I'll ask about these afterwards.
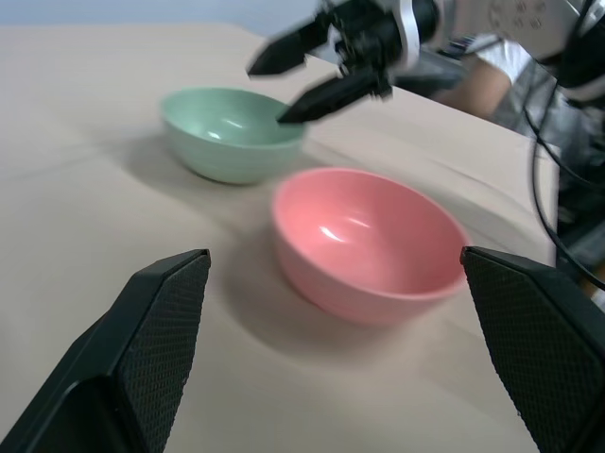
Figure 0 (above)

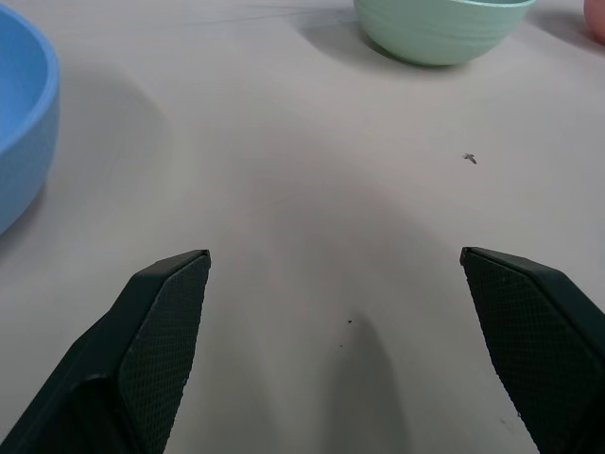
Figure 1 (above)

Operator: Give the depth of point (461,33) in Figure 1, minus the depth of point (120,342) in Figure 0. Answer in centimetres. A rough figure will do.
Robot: 18 cm
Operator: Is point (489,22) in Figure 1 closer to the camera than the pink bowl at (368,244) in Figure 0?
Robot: yep
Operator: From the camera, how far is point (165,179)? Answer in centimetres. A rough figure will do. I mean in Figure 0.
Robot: 34 cm
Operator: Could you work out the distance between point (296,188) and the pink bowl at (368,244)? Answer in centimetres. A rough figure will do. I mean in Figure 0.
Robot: 8 cm
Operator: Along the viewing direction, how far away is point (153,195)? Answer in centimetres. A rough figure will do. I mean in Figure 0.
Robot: 32 cm
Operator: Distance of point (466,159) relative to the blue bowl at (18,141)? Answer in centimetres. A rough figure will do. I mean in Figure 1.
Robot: 21 cm
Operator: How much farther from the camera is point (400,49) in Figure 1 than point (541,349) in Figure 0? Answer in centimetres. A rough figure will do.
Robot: 20 cm
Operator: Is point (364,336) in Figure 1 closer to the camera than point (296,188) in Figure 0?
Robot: yep
